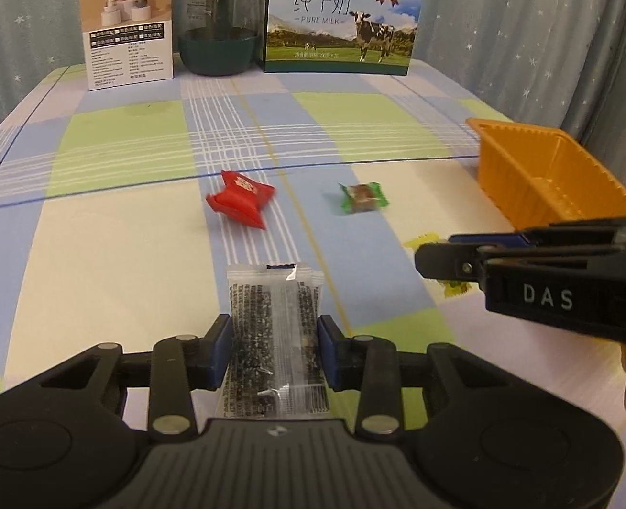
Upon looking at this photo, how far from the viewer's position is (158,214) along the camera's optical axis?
0.265m

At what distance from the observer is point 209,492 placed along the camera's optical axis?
0.044 meters

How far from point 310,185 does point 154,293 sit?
16.8 cm

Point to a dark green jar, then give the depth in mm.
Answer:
(220, 36), 443 mm

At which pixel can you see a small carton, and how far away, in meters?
[126,50], 0.398 meters

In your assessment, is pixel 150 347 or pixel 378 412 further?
pixel 150 347

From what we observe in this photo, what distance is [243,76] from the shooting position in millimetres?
483

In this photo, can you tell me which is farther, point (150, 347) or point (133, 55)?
point (133, 55)

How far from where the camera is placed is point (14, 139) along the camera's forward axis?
12.20 inches

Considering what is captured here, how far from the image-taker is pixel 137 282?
220 millimetres

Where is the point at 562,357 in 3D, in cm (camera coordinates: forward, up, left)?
(22.6, -8.4, -20.1)

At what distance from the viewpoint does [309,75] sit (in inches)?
20.38

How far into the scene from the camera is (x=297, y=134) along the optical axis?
1.237ft

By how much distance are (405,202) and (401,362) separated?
24.9 centimetres

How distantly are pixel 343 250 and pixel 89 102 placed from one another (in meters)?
0.402

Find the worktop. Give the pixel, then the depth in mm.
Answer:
(118, 258), 230 mm

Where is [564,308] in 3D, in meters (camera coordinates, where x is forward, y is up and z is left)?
(0.091, -0.018, -0.080)

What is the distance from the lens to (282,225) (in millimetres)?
279

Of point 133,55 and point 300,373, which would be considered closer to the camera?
point 300,373

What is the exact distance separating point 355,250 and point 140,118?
296mm

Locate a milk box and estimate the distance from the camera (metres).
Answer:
[341, 14], 0.474 metres
